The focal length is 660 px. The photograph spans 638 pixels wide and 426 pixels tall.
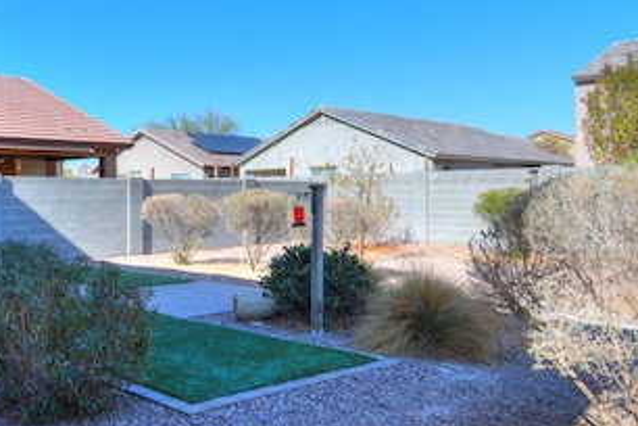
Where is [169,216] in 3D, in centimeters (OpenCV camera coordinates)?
(-342, 7, 1466)

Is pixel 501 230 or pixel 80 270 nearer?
pixel 80 270

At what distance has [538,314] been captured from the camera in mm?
4996

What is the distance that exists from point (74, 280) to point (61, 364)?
0.64 metres

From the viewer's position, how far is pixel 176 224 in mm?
14739

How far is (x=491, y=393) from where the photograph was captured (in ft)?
19.1

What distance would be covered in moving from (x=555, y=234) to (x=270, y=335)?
11.7 feet

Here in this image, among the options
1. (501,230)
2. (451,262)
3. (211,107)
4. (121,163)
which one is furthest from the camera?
(211,107)

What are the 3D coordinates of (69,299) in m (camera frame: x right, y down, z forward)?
(-1.76, 0.61, 4.42)

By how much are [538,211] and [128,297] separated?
3366mm

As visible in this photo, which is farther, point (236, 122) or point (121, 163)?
point (236, 122)

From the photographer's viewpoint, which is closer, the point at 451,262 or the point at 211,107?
the point at 451,262

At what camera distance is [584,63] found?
2710cm

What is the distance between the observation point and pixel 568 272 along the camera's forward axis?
16.9ft

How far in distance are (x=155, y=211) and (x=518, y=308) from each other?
960 cm

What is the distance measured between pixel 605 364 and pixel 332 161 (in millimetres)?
24239

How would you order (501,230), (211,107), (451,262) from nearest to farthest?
(501,230) → (451,262) → (211,107)

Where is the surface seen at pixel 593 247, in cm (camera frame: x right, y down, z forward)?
(168, 22, 462)

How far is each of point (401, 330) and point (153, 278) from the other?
6084 millimetres

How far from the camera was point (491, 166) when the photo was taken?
31216mm

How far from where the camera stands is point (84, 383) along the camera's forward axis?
440 cm

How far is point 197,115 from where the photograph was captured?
5171 centimetres

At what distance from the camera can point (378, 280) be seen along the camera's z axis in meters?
8.80
